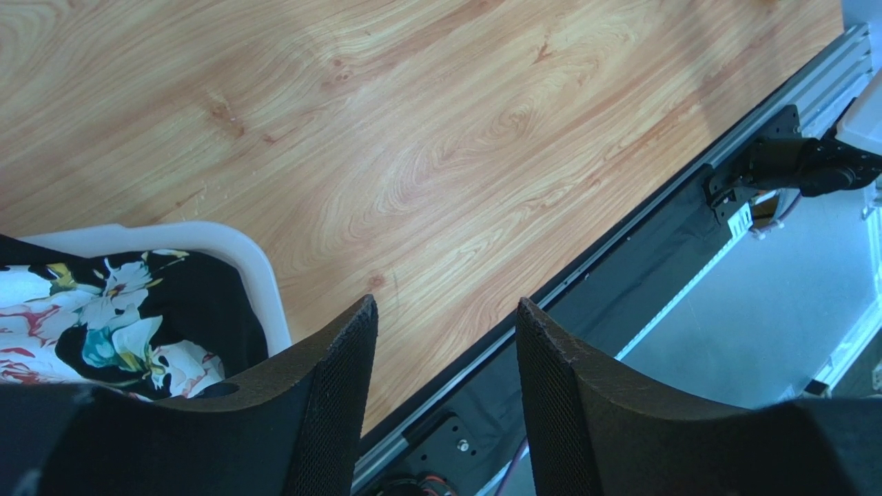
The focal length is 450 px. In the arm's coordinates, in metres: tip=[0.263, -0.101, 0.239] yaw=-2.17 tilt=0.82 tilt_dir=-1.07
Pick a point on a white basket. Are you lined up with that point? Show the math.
White basket: at (249, 259)
Going straight down, the gripper lands at: (320, 232)
Gap right in the picture ≈ -0.056 m
Gap up in the picture ≈ 0.000 m
Picture right, in the arm's axes = (cos(yaw), sin(yaw)) = (cos(-2.17), sin(-2.17)) = (-0.564, -0.826)
Picture up, in the arm's axes = (-sin(yaw), cos(yaw)) = (0.826, -0.564)
Move = gap right × picture right + gap up × picture up = -0.056 × (-0.564, -0.826) + 0.000 × (0.826, -0.564) = (0.032, 0.046) m
Target = tip + move = (0.263, -0.101) + (0.032, 0.046) = (0.295, -0.055) m
Distance to move = √(0.032² + 0.046²) = 0.056 m
Lined up (within 0.02 m)? 0.056 ≥ 0.02, so no
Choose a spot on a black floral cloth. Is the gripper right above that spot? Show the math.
Black floral cloth: at (114, 321)
Going straight down, the gripper lands at: (320, 232)
Gap right in the picture ≈ -0.109 m
Gap up in the picture ≈ -0.015 m
Picture right, in the arm's axes = (cos(yaw), sin(yaw)) = (cos(-2.17), sin(-2.17)) = (-0.564, -0.826)
Picture up, in the arm's axes = (-sin(yaw), cos(yaw)) = (0.826, -0.564)
Move = gap right × picture right + gap up × picture up = -0.109 × (-0.564, -0.826) + (-0.015) × (0.826, -0.564) = (0.049, 0.098) m
Target = tip + move = (0.263, -0.101) + (0.049, 0.098) = (0.312, -0.003) m
Distance to move = √(0.049² + 0.098²) = 0.110 m
Lined up (within 0.02 m)? 0.110 ≥ 0.02, so no
